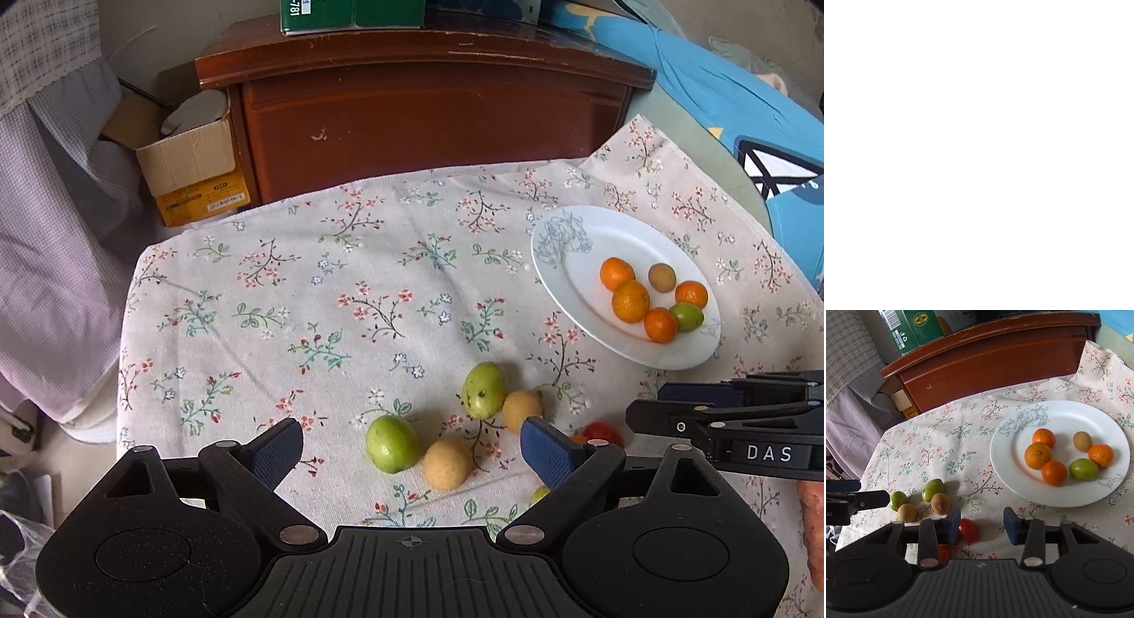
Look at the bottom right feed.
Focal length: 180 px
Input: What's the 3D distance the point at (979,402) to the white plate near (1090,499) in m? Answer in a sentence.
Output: From the point at (979,402) to the white plate near (1090,499) it is 0.293 m.
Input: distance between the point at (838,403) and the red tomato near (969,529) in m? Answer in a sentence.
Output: The distance from the point at (838,403) to the red tomato near (969,529) is 0.615 m.
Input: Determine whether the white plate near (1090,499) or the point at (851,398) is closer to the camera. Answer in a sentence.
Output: Between the white plate near (1090,499) and the point at (851,398), the lens is nearest to the white plate near (1090,499).
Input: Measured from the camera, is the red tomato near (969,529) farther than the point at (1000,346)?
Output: No
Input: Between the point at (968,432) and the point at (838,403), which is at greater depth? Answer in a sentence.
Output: In terms of distance to the camera, between the point at (968,432) and the point at (838,403) the larger belongs to the point at (838,403).
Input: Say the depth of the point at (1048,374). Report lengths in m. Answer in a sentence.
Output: The scene depth at the point at (1048,374) is 0.333 m.
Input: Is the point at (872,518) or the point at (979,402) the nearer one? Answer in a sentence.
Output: Weighing the point at (872,518) against the point at (979,402) for camera distance, the nearer is the point at (872,518).
